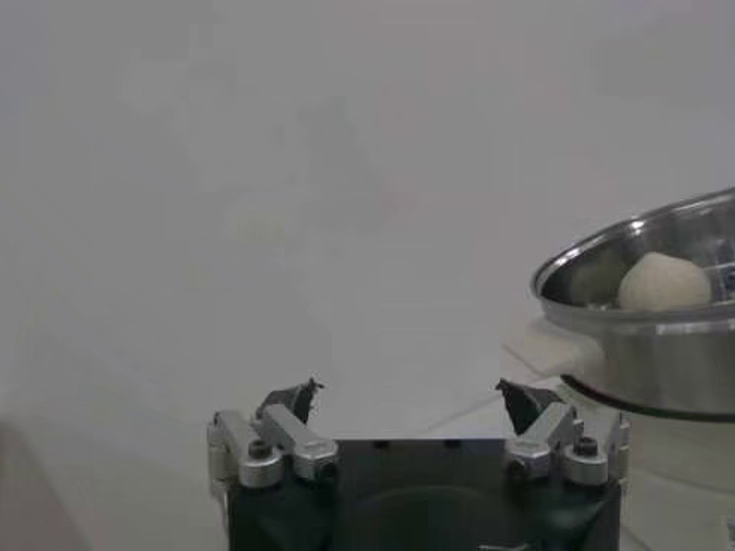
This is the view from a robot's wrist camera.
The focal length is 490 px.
Distance of pixel (135, 89) from the lens? Use centimeters.
58.9
camera to pixel (297, 128) distance pls
Use centimeters.
62.6
I'm trying to figure out how much farther back pixel (83, 120) is than pixel (651, 497). Any idea? Use centimeters.
23.4
